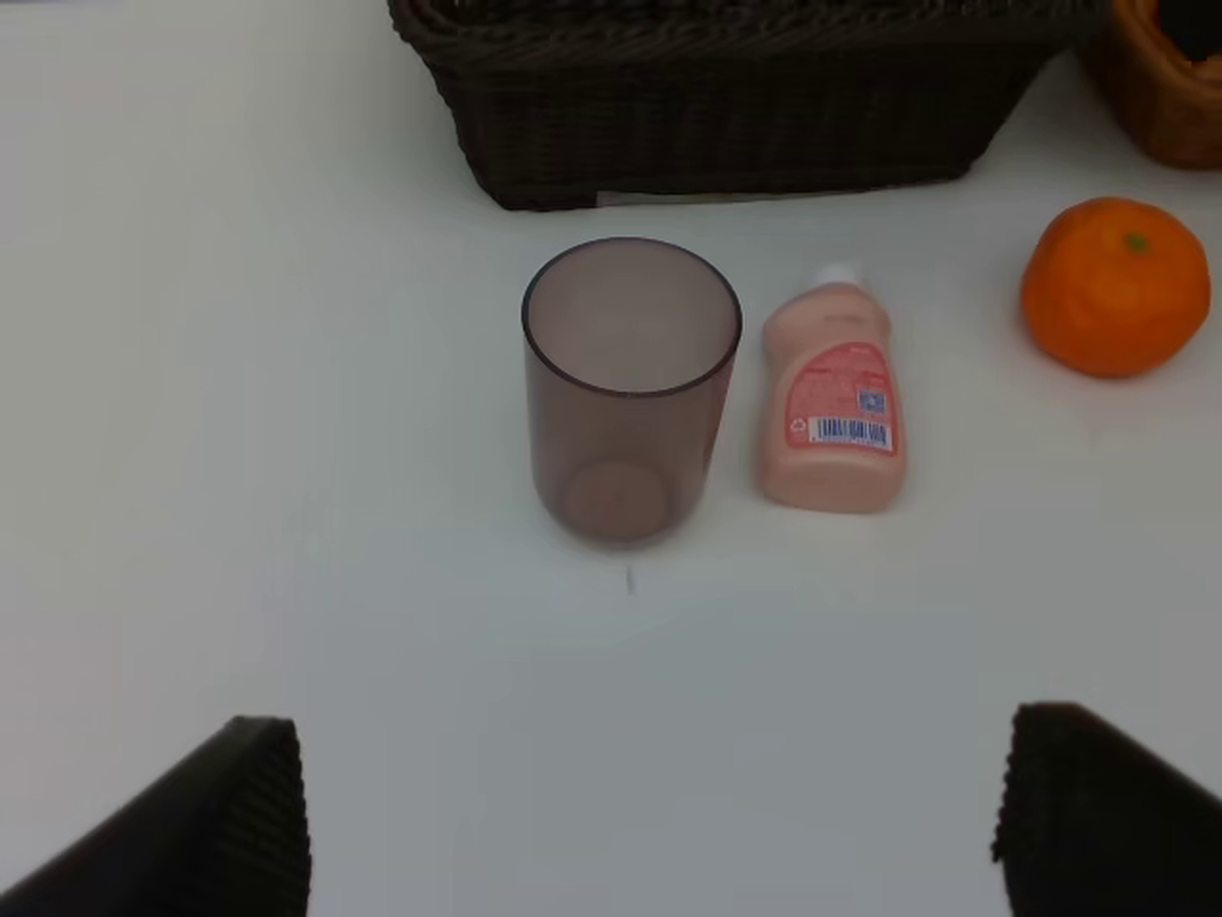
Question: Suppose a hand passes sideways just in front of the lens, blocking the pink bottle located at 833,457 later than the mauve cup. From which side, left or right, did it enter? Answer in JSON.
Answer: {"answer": "left"}

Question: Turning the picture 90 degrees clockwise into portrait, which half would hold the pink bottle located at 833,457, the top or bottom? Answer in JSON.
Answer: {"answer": "bottom"}

